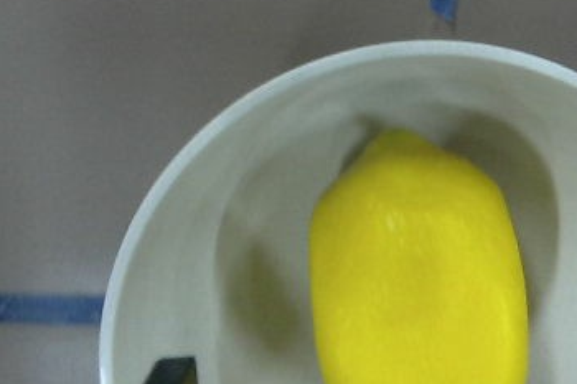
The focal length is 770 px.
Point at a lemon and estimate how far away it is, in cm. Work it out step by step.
Position in the image: (419, 299)
Edge pixels: (314, 315), (524, 296)
Apparent size = sqrt((524 - 314)^2 + (315 - 296)^2) = 211 px
Physical size: about 5.3 cm
Depth = focal length * physical size / apparent size = 770 * 5.3 / 211 = 19.3 cm
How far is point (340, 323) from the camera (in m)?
0.191
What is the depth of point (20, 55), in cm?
24.2
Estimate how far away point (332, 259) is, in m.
0.193
